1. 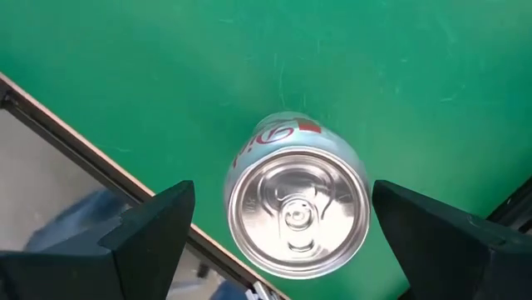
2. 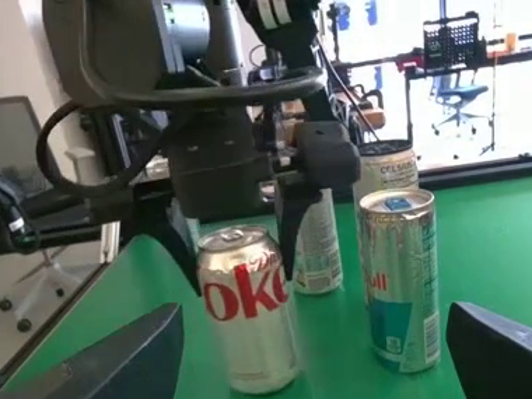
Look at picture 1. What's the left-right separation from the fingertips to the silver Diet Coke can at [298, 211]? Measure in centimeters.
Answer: right: 0.3 centimeters
